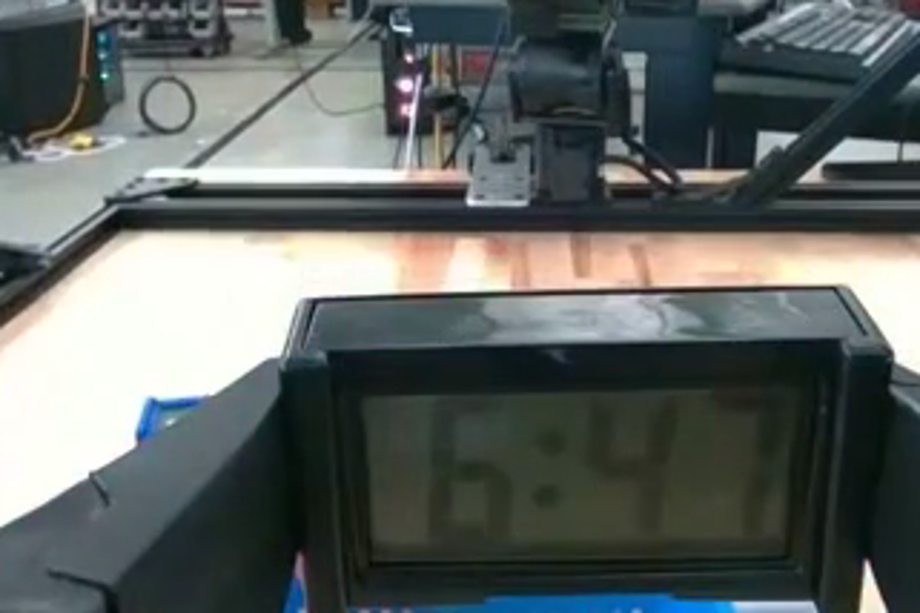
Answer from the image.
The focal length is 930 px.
<question>In the real world, how wide is the small black digital clock @ <571, 439>? Measure in m.</question>
<answer>0.032 m</answer>
<question>What's the end-to-end length of the small black digital clock @ <571, 439>?
a) 0.122 m
b) 0.058 m</question>
<answer>b</answer>
<question>The small black digital clock @ <571, 439> is how far from the camera?
a) 0.094 m
b) 0.141 m</question>
<answer>a</answer>
